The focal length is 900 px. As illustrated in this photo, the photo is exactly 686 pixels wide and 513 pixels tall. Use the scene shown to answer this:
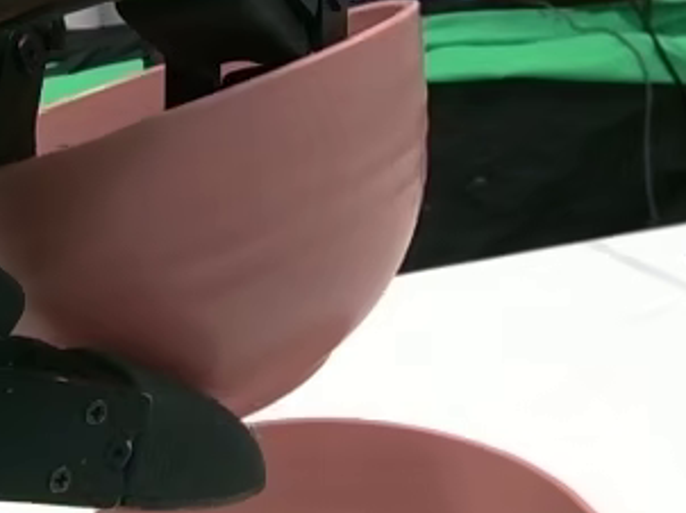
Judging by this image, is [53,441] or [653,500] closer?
[53,441]

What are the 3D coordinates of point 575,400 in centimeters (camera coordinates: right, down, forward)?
(10.4, 6.4, 43.0)

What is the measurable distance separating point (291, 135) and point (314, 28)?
2.5 cm

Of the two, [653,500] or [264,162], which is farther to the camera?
[653,500]

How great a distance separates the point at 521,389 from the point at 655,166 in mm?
505

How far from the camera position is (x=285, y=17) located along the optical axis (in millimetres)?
128

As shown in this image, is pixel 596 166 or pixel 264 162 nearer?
pixel 264 162

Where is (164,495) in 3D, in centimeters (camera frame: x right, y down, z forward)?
(-2.3, 3.1, 11.6)

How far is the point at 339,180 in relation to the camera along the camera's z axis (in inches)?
5.07

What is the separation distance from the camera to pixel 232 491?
0.418 feet

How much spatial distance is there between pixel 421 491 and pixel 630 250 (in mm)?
392

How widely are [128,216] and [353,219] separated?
35 mm

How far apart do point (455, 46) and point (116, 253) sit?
30.45 inches

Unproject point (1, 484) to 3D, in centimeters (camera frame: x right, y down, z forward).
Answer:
(-3.9, 2.6, 10.1)

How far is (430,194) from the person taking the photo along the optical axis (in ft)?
2.742

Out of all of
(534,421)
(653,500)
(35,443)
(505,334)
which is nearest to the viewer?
(35,443)

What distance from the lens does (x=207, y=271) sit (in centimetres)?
12.2

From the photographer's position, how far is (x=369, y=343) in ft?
1.654

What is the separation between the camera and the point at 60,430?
10.4 cm

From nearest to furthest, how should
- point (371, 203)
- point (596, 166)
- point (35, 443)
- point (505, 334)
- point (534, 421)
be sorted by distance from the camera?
point (35, 443)
point (371, 203)
point (534, 421)
point (505, 334)
point (596, 166)

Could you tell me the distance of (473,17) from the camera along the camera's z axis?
101.2cm

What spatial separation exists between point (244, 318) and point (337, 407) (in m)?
0.311

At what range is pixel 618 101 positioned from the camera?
85.1 centimetres
